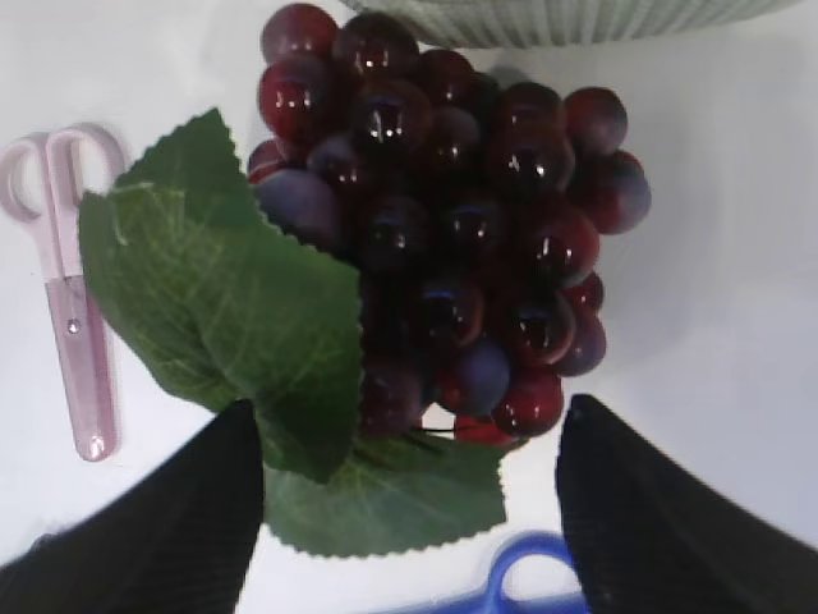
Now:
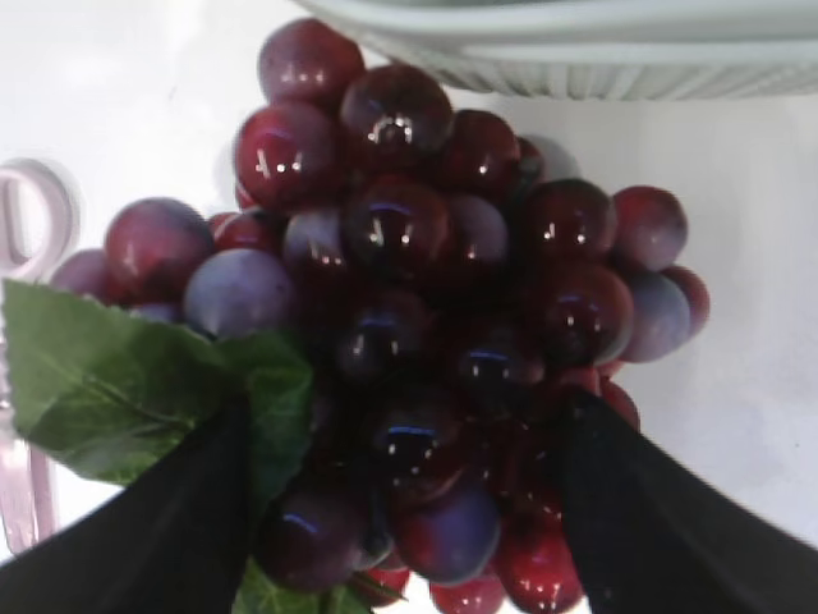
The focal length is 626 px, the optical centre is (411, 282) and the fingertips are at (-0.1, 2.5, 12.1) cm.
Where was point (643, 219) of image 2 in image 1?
[592, 114]
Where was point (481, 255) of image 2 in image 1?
[462, 147]
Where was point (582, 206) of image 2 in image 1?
[537, 102]
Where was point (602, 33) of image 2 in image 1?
out of view
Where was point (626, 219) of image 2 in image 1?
[579, 116]
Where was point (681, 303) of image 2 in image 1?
[635, 183]
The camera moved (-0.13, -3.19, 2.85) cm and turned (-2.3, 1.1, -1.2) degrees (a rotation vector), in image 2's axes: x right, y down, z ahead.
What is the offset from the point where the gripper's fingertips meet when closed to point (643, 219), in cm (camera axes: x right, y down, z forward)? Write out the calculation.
Same point in image 1: (592, 114)
Lens distortion: small
Without the rotation = (592, 114) rotated by (2.3, -1.1, 1.2) degrees = (585, 91)
Disparity in y = 91 - 219 = -128 px
Pixels from centre = 91 - 282 = -191 px
Depth = (focal length * move down - pixels from centre * move ahead) / disparity = (626 * (-3.19) - (-191) * 2.85) / (-128) = (-1996.94 - (-544.35)) / (-128) = -1452.59 / (-128) = 11.3 cm
Right of the camera = (x - centre x) * depth / focal length = (643 - 411) * 11.3 / 626 = 4.2 cm
Down from the camera = (y - centre y) * depth / focal length = (219 - 282) * 11.3 / 626 = -1.1 cm
From the fingertips = (right, down, depth) - fingertips = (4.2, -1.1, 11.3) - (-0.1, 2.5, 12.1) = (4.3, -3.6, -0.8) cm
Between the fingers? no
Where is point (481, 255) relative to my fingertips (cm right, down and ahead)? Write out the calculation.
Same point in image 1: (462, 147)
Lens distortion: small
Without the rotation = (462, 147) rotated by (2.3, -1.1, 1.2) degrees = (453, 122)
Disparity in y = 122 - 255 = -133 px
Pixels from centre = 122 - 282 = -160 px
Depth = (focal length * move down - pixels from centre * move ahead) / disparity = (626 * (-3.19) - (-160) * 2.85) / (-133) = (-1996.94 - (-456)) / (-133) = -1540.94 / (-133) = 11.6 cm
Right of the camera = (x - centre x) * depth / focal length = (481 - 411) * 11.6 / 626 = 1.3 cm
Down from the camera = (y - centre y) * depth / focal length = (255 - 282) * 11.6 / 626 = -0.5 cm
From the fingertips = (right, down, depth) - fingertips = (1.3, -0.5, 11.6) - (-0.1, 2.5, 12.1) = (1.4, -3.0, -0.5) cm
Between the fingers? no
